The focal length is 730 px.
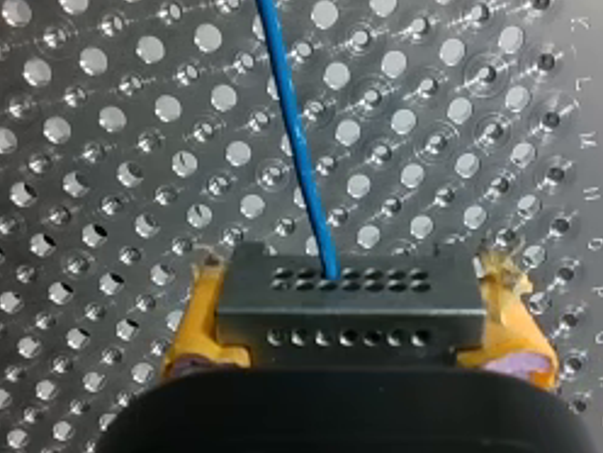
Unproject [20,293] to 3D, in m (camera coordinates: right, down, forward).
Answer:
(-0.108, 0.026, 0.290)

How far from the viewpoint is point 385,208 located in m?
0.271

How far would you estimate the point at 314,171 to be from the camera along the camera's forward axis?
0.267m

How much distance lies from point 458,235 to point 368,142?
5.0cm

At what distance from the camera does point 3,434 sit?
0.313 m

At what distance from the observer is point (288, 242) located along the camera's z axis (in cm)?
27.7

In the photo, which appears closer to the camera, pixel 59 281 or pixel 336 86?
pixel 336 86

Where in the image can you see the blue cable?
(290, 108)

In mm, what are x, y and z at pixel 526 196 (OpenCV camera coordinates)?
(83, -11, 266)

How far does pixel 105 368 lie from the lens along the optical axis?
30.0 centimetres

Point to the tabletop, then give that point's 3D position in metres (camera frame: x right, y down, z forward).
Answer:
(18,132), at (-0.100, -0.033, 0.268)

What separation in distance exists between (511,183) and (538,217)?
17 mm

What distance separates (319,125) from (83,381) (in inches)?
5.66

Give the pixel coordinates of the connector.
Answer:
(346, 315)

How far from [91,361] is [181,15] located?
14.1cm

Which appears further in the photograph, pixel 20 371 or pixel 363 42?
pixel 20 371

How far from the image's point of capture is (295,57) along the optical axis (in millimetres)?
253

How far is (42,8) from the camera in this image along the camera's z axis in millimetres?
253

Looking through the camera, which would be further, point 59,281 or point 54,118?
point 59,281

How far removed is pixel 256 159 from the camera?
267 millimetres
